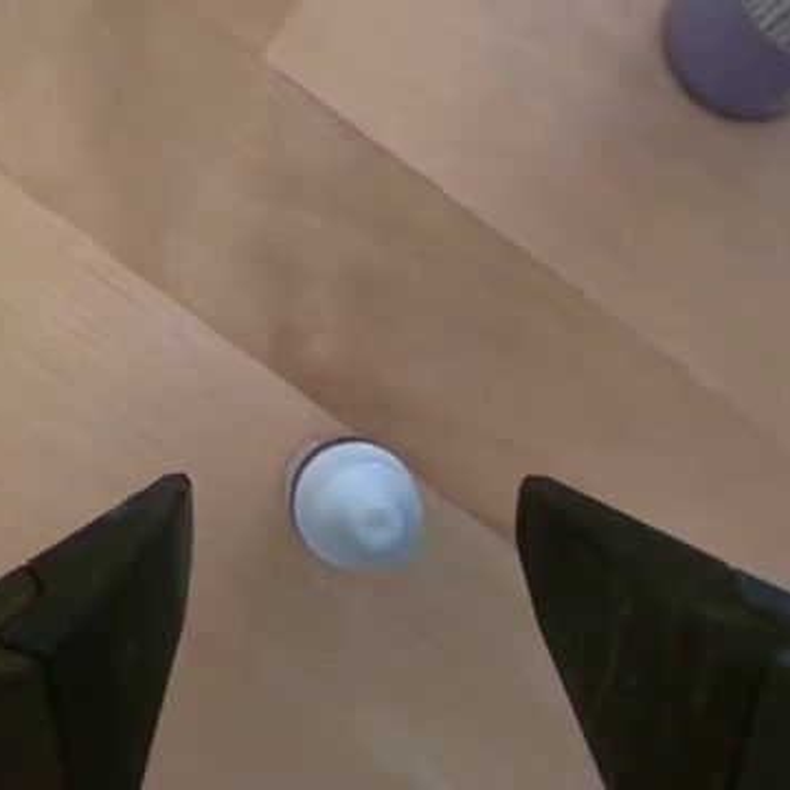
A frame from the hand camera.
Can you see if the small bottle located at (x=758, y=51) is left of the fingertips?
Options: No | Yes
No
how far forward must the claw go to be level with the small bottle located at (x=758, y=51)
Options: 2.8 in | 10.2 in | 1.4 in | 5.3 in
1.4 in
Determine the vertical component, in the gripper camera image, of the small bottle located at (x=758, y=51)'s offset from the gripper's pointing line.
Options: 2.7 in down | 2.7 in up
2.7 in up
